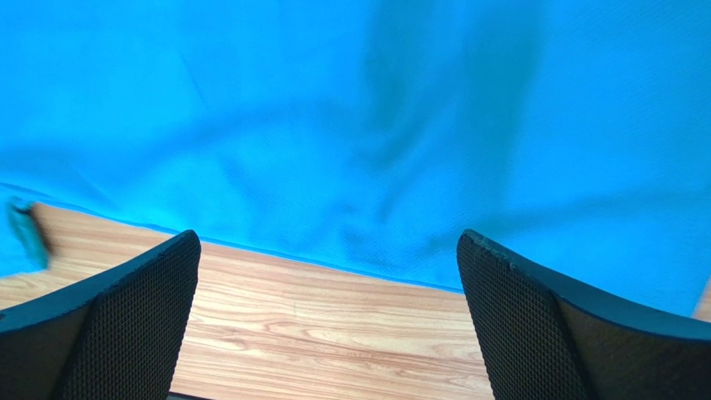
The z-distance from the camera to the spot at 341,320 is 254 millimetres.
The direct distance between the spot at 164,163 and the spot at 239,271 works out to 75 millimetres.
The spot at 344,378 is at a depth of 273 millimetres.
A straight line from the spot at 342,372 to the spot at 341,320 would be 40 millimetres long.
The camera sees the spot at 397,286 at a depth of 237 millimetres.
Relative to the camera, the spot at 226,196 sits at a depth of 233 millimetres.
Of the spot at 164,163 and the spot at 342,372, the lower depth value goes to the spot at 164,163.
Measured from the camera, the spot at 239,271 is 254 millimetres away.
